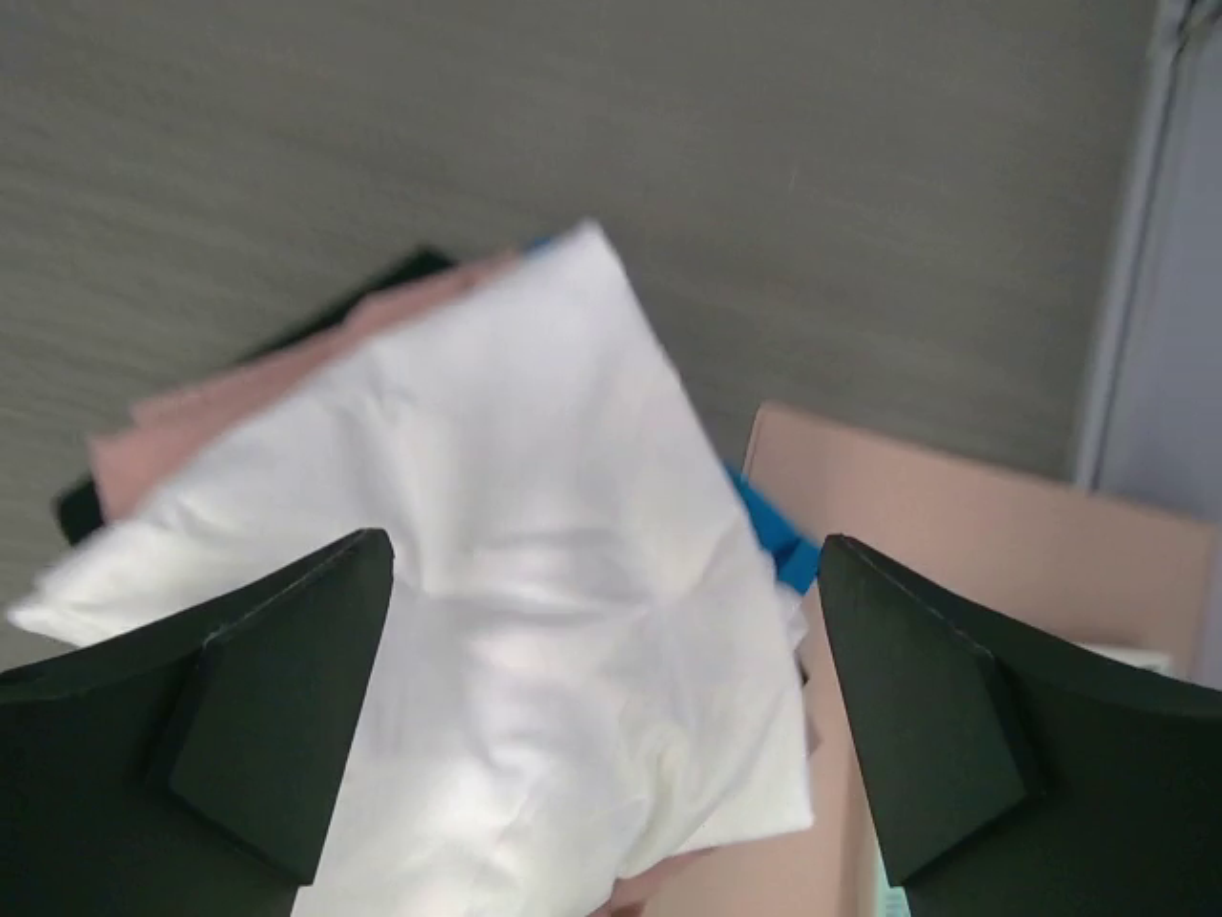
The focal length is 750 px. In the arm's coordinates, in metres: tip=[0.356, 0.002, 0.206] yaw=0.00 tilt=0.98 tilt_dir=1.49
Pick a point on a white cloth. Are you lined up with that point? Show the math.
White cloth: pixel (554, 453)
Spot straight below the gripper: (564, 541)
Error right in the picture ≈ -0.004 m
Error up in the picture ≈ 0.031 m
Picture right, in the arm's axes = (cos(yaw), sin(yaw)) = (cos(0.00), sin(0.00)) = (1.000, 0.000)
Picture up, in the arm's axes = (-sin(yaw), cos(yaw)) = (0.000, 1.000)
Move = error right * picture right + error up * picture up = -0.004 * (1.000, 0.000) + 0.031 * (0.000, 1.000) = (-0.004, 0.031) m
Goal = tip + move = (0.356, 0.002) + (-0.004, 0.031) = (0.352, 0.033) m
Distance to move = sqrt((-0.004)^2 + 0.031^2) = 0.031 m
Lined up (within 0.02 m)? 0.031 >= 0.02, so no
